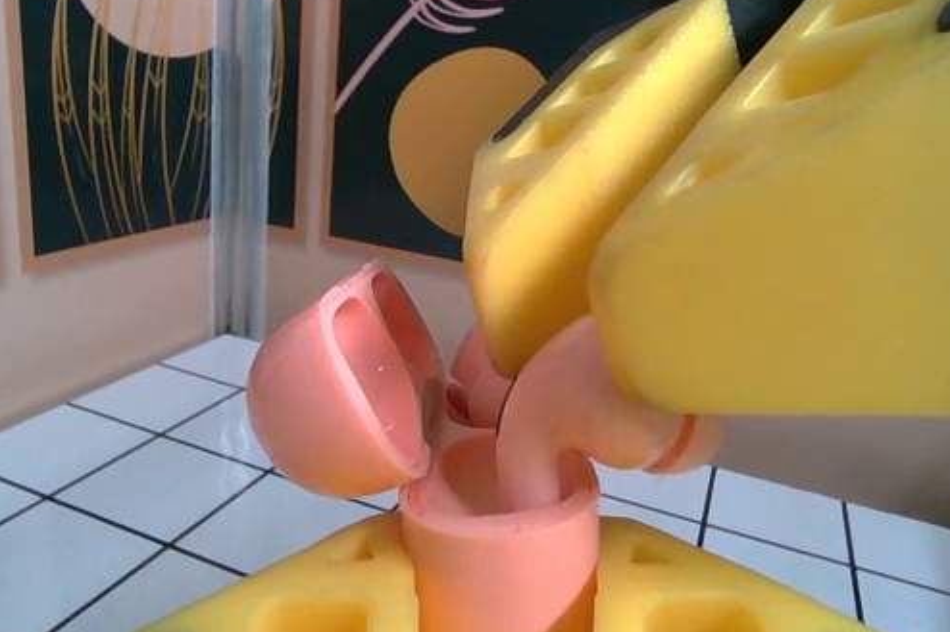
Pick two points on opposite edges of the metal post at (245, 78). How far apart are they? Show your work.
Physical size: about 5.8 cm
Edges: (211, 78), (269, 79)
Apparent size = sqrt((269 - 211)^2 + (79 - 78)^2) = 58 px
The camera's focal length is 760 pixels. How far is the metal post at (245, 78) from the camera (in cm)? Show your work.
Distance from the camera = focal length * physical size / apparent size = 760 * 5.8 / 58 = 76.0 cm
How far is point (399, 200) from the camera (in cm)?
76.2
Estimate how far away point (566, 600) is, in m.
0.07
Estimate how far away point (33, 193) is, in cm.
60.0
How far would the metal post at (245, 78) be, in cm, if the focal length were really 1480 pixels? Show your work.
Distance from the camera = focal length * physical size / apparent size = 1480 * 5.8 / 58 = 148.0 cm
